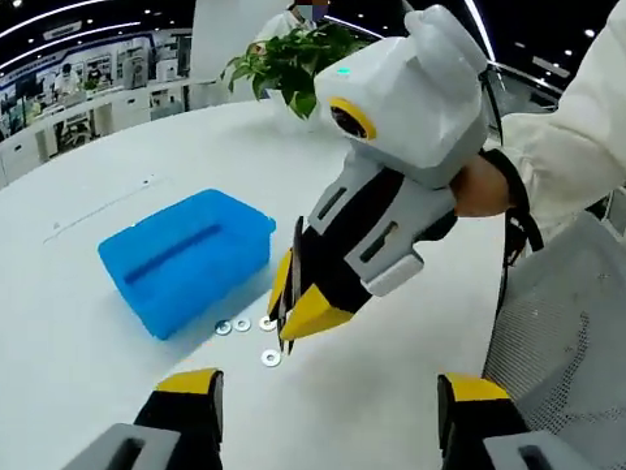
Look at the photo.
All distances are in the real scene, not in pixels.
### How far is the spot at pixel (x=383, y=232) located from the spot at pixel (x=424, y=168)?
I get 41 millimeters.

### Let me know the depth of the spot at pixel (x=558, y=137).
Depth: 136 millimeters.

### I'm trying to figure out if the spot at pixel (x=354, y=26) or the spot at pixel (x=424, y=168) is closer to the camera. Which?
The spot at pixel (x=424, y=168) is nearer.

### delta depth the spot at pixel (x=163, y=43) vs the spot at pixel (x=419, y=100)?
3678 millimeters.

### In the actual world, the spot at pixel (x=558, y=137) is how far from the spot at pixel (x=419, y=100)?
Roughly 147 millimeters in a straight line.

